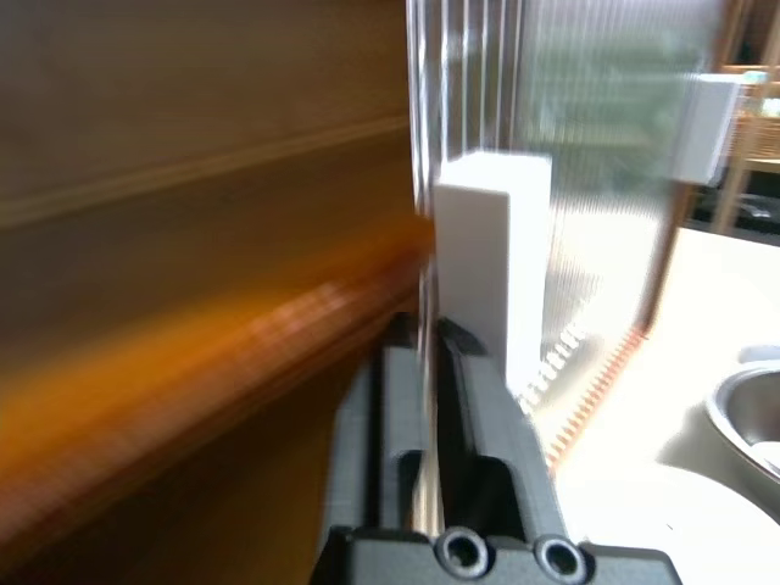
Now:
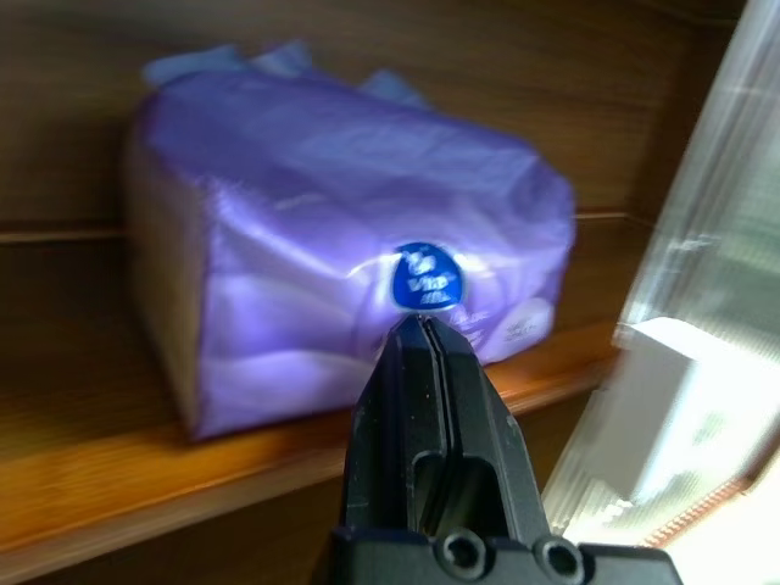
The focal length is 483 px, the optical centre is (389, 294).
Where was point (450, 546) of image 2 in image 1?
on the gripper
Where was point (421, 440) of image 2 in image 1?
on the gripper
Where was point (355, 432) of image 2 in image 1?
on the gripper
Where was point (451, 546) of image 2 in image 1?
on the gripper
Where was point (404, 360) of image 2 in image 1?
on the gripper
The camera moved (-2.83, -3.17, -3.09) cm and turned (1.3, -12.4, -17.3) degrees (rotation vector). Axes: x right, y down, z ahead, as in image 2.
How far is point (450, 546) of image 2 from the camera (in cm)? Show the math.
In image 1: it moves with the camera, so can't triangulate
Estimated depth ~ 5.7 cm
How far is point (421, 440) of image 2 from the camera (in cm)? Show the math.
In image 1: it moves with the camera, so can't triangulate
Estimated depth ~ 7.0 cm
